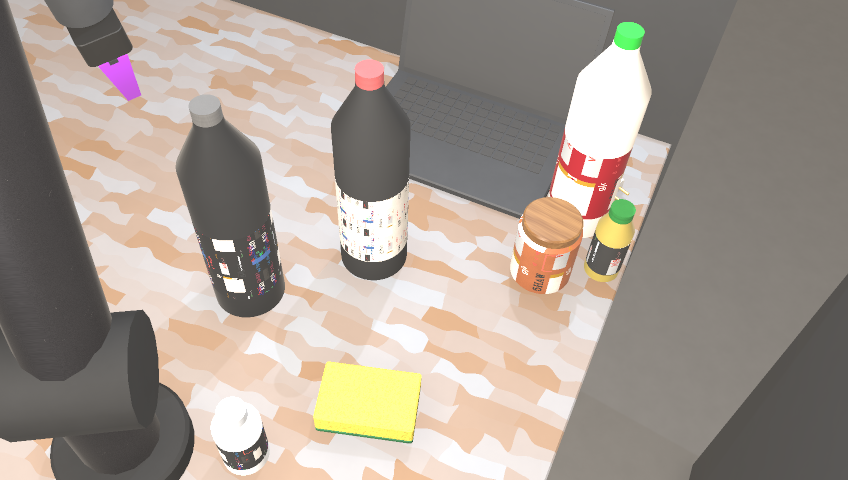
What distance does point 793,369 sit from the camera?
1306mm

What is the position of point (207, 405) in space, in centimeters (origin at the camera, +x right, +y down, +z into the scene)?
(-24.9, 19.1, 86.8)

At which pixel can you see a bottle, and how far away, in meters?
(611,242), 0.934 meters

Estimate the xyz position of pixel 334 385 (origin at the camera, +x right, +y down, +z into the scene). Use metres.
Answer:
(-0.101, 0.165, 0.853)

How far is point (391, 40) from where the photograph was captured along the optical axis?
4.425ft

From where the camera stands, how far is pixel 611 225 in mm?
925

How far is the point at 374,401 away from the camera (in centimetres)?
84.3

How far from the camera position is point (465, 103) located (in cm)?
119.1

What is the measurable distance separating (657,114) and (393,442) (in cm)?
70.0

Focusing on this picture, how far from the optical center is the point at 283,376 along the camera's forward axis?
89.5cm

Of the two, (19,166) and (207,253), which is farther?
(207,253)

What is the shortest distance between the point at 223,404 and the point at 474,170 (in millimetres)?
515

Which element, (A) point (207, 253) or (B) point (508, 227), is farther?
(B) point (508, 227)

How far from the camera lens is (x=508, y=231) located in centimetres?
104.6

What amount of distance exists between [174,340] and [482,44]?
622 millimetres

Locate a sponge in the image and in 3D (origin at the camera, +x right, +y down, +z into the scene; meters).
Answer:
(368, 402), at (-0.062, 0.181, 0.842)

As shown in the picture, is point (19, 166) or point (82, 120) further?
point (82, 120)

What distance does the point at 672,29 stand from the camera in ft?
3.609

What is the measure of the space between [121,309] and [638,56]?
27.26 inches
